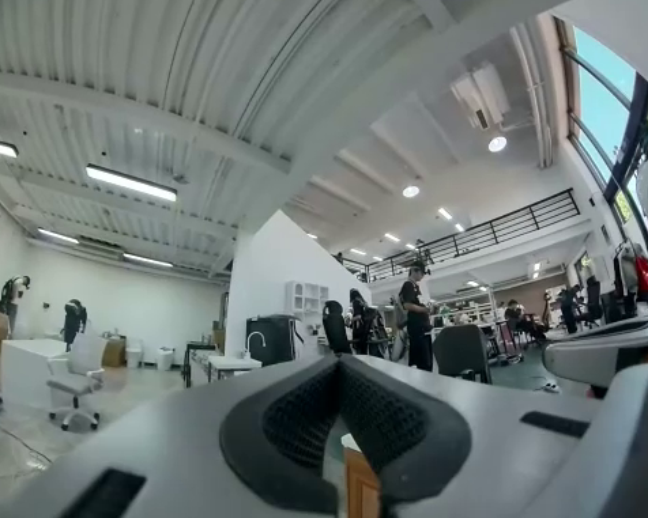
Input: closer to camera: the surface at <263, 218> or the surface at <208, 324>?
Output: the surface at <263, 218>
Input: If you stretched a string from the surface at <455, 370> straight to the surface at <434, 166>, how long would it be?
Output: about 7.13 metres
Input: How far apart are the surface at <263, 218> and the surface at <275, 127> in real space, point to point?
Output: about 1.32 metres
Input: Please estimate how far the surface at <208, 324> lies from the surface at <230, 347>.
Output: about 3.71 metres
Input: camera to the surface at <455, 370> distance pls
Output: about 1.32 metres
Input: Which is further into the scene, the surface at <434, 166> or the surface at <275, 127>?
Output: the surface at <434, 166>
